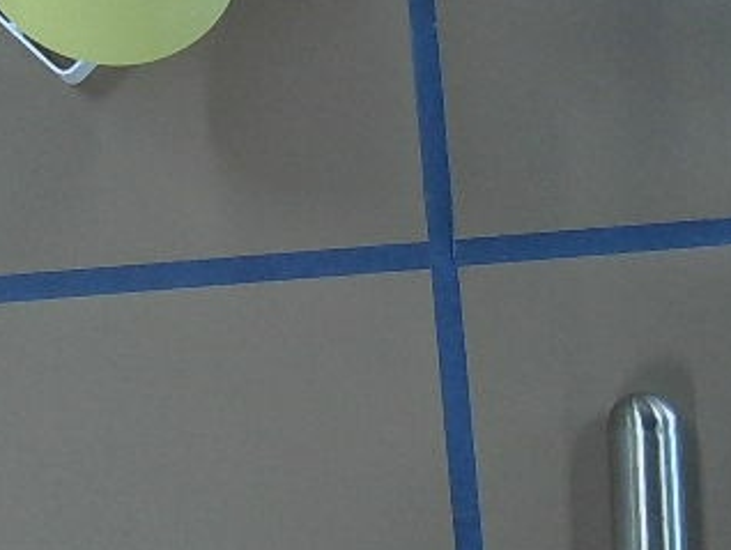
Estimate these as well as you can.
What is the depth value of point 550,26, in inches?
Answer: 15.6 in.
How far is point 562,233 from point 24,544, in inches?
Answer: 8.7 in.
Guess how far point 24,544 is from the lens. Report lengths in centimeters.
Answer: 37.2 cm.
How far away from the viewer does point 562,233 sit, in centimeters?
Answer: 39.0 cm.
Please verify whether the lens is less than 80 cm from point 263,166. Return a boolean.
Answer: True
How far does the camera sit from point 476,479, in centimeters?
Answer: 38.2 cm.
